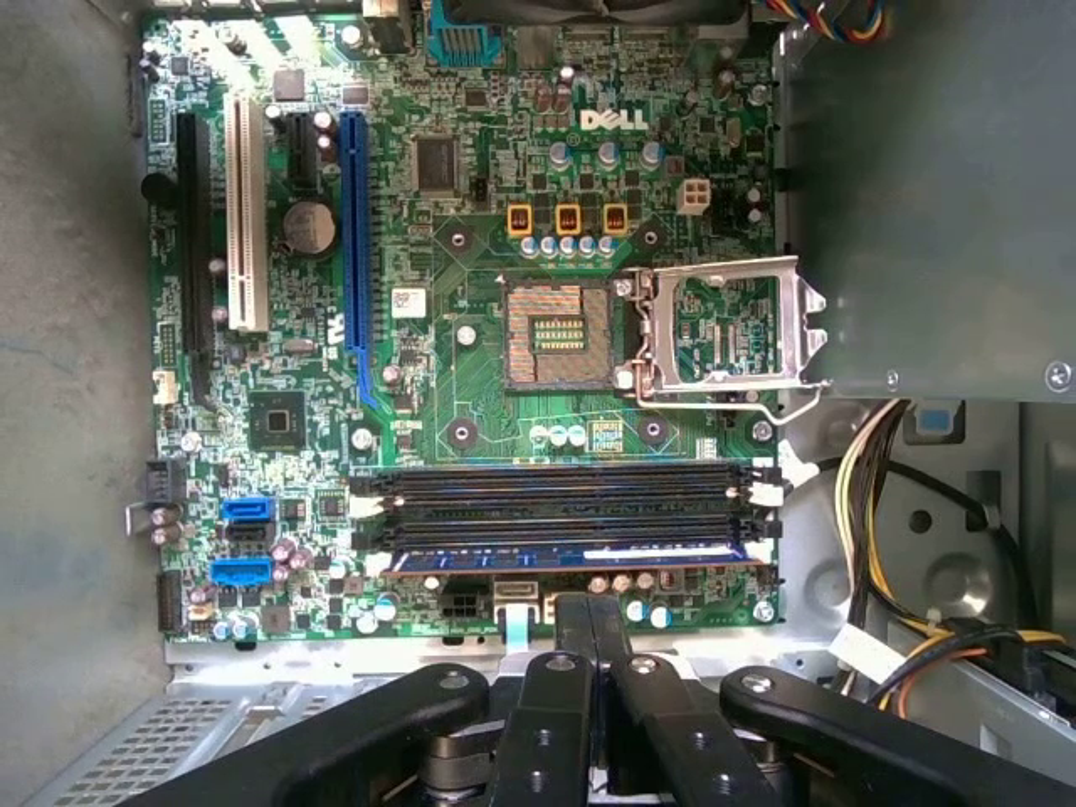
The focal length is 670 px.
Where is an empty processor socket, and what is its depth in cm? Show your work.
Position in the image: (547, 328)
Endpoints: (558, 283), (558, 389)
Apparent span = 389 - 283 = 106 px
Real span ≈ 4.1 cm
Distance from the camera = focal length × real span / apparent span = 670 × 4.1 / 106 = 25.9 cm
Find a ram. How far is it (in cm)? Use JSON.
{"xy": [572, 550], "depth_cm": 24.7}
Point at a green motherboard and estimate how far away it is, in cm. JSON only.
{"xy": [471, 253], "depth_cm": 25.8}
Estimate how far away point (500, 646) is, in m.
0.273
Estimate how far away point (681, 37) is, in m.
0.257
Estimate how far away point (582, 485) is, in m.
0.256
